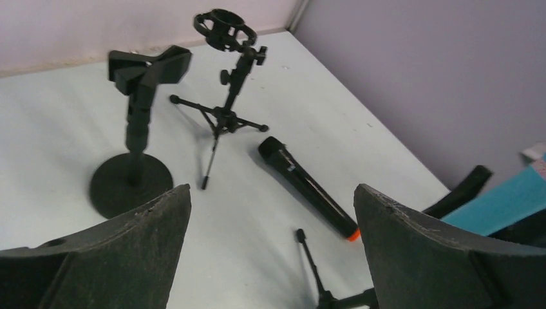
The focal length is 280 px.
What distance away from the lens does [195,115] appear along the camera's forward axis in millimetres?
526

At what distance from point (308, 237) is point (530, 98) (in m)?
0.584

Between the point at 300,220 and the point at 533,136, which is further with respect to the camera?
the point at 533,136

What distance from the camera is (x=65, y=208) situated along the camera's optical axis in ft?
1.158

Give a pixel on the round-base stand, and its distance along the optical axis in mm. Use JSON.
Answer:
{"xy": [131, 174], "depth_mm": 369}

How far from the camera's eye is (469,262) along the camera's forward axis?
0.061 m

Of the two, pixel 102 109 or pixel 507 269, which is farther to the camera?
pixel 102 109

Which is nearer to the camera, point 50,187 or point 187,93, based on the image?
point 50,187

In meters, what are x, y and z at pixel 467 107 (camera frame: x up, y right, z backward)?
(0.119, 0.481, -0.685)

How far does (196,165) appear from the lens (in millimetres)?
466

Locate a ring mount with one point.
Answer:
(226, 77)

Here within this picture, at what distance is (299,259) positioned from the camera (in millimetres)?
447

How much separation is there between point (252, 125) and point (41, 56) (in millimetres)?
370

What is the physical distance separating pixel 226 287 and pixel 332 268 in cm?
18.4

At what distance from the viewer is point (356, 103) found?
787mm

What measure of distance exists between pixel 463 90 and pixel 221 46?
60.9 centimetres

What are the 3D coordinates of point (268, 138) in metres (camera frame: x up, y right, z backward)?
(0.030, -0.011, -0.510)

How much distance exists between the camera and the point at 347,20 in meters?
0.794

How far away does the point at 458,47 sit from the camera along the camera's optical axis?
65.1 centimetres
